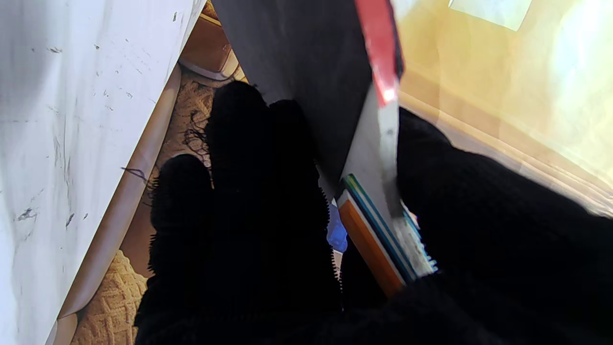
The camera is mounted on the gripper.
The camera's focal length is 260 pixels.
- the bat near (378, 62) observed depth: 59 mm.
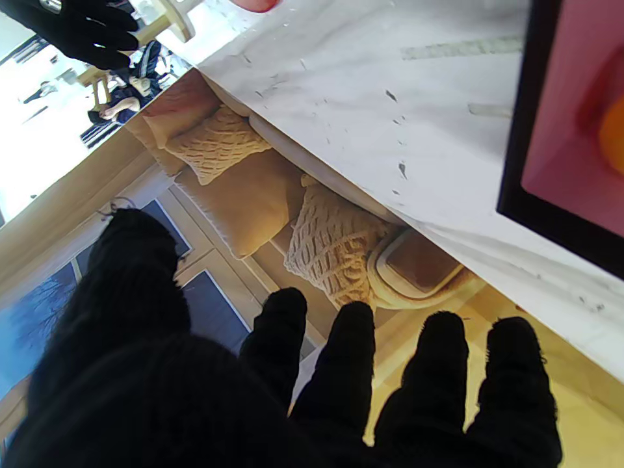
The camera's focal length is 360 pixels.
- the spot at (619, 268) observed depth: 134 mm.
